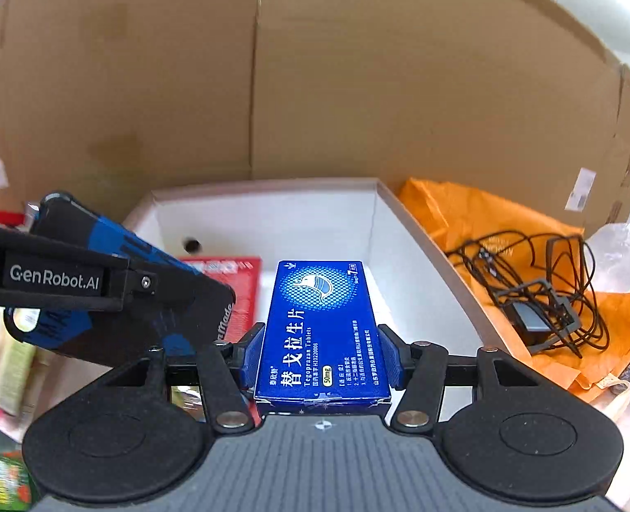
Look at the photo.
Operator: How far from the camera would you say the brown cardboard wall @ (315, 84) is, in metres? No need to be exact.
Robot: Its depth is about 0.29 metres.
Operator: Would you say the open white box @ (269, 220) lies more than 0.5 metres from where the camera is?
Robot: Nope
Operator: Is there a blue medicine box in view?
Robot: Yep
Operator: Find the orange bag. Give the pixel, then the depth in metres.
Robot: (498, 242), 0.37 metres
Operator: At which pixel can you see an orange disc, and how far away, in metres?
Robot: I can't answer that: there isn't an orange disc in the photo.
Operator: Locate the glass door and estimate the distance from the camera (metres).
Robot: I can't spot any glass door.
